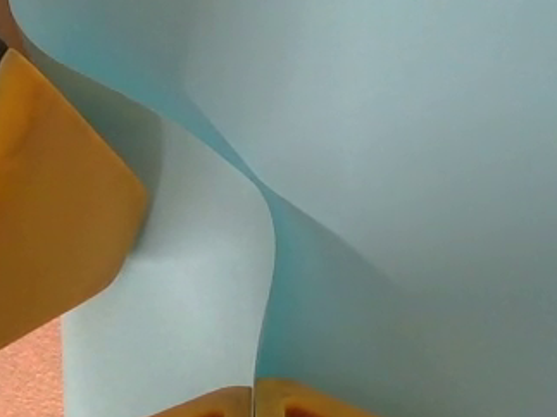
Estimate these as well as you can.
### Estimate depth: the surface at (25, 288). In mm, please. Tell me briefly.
73 millimeters from the camera.

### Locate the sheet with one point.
(481, 71)

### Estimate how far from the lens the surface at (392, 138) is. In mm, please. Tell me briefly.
Approximately 83 millimeters.

